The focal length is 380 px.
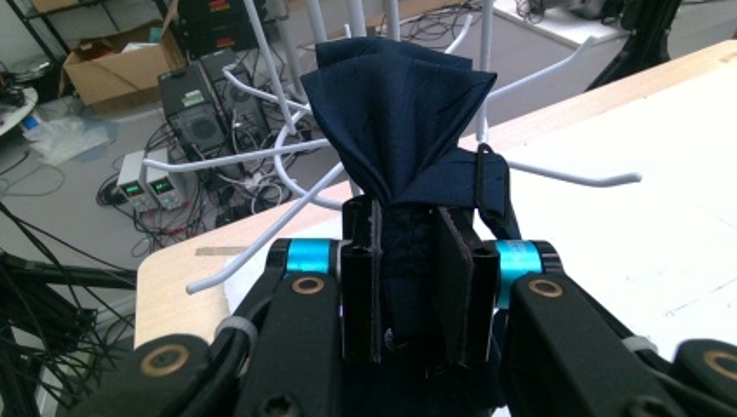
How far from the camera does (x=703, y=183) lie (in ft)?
1.300

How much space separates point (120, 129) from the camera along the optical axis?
1979mm

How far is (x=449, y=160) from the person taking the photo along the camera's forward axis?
0.095 metres

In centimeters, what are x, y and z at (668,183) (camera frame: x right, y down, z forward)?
(32.4, -2.5, 40.2)

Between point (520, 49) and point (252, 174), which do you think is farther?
point (520, 49)

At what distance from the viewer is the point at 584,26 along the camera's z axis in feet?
6.643

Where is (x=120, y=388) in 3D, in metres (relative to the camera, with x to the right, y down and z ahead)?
(-0.034, 0.025, 0.051)

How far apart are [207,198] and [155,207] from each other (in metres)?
0.195

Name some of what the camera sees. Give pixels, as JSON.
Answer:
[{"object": "dark navy fabric bow tie", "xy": [395, 112]}]

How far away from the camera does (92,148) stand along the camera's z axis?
1873 mm

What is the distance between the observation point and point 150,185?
137.6 centimetres

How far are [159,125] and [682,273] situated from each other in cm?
217.1

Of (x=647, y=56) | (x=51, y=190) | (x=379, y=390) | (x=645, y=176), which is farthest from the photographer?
(x=51, y=190)

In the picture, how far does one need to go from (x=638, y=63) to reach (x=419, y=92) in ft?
5.278

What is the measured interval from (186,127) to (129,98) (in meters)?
1.079

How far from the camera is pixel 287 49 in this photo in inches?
64.68

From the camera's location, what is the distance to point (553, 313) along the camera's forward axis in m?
0.064

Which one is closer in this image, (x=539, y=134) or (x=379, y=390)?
(x=379, y=390)
